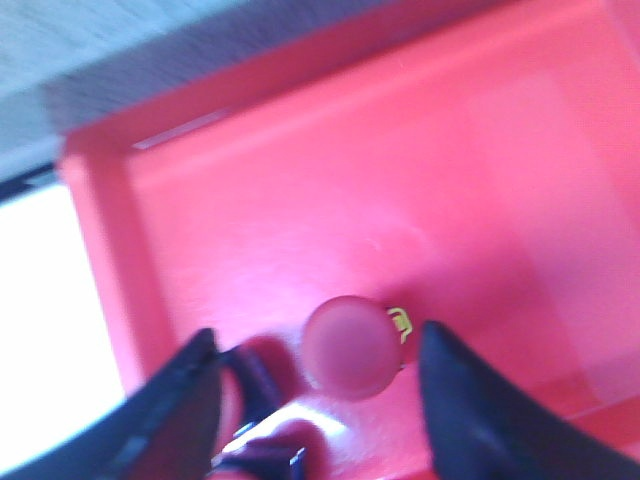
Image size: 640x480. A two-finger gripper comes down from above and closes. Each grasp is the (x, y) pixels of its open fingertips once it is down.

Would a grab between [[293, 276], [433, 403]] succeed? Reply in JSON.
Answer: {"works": true}

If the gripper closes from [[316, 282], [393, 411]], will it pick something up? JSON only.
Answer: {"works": true}

